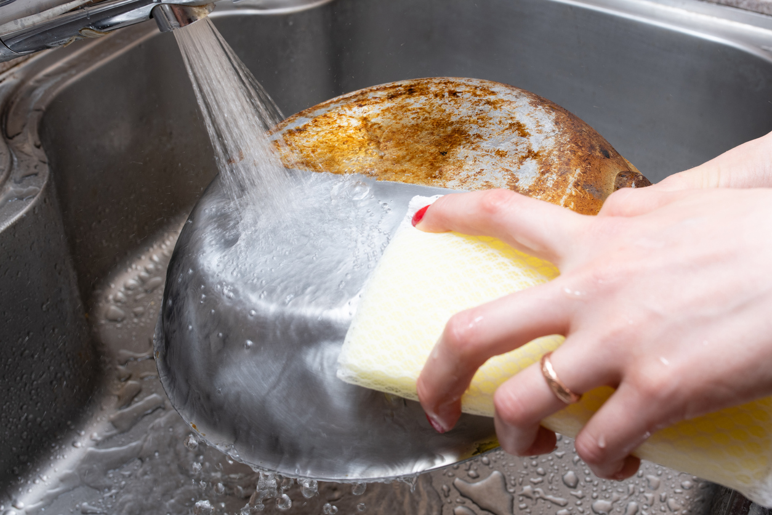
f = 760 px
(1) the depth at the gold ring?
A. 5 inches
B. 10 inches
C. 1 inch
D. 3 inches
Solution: B
